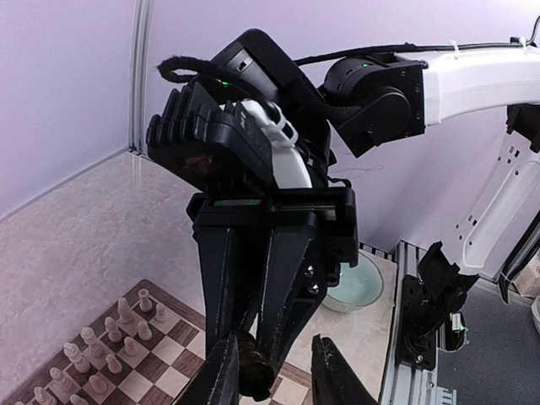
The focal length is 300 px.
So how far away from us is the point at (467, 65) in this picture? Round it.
7 in
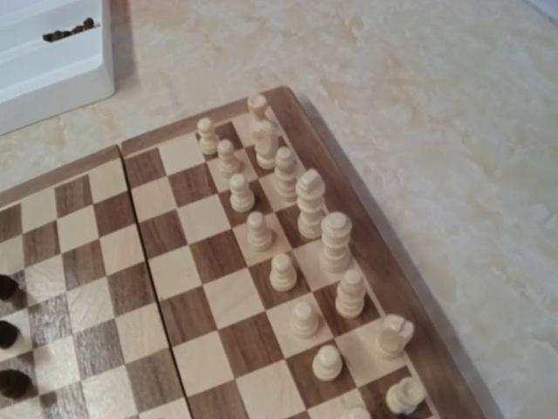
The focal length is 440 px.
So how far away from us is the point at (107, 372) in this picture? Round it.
10 in
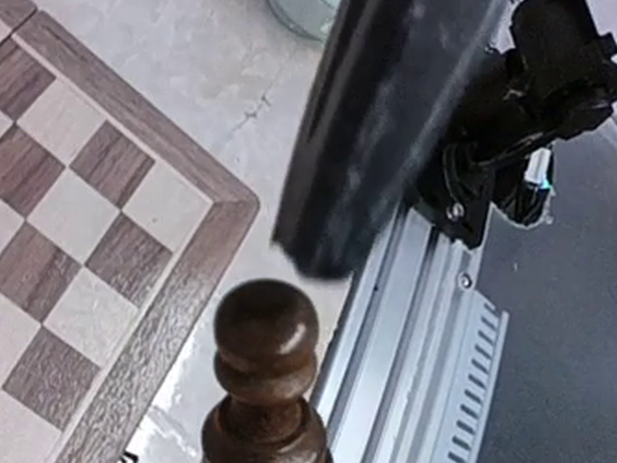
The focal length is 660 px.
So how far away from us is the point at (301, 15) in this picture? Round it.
14 in
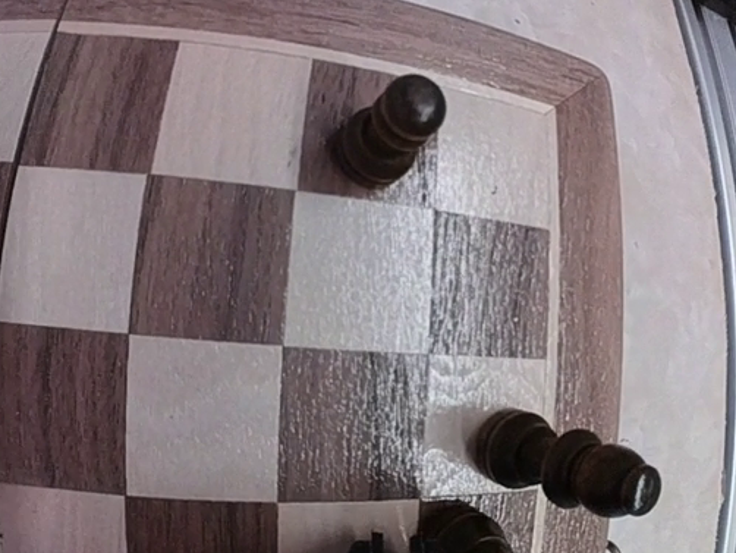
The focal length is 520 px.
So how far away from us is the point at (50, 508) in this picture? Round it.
3 in
